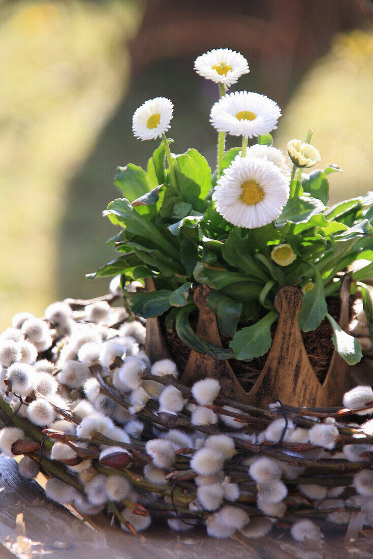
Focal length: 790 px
- required jaw opening for the white daisy flower at [251, 193]: 36 millimetres.
- the white fuzzy bud at [131, 373] width (real): 13 millimetres.
- the flower stem at [169, 161]_width: 3 millimetres.
- the wooden planter at [279, 361] len: 108 millimetres.
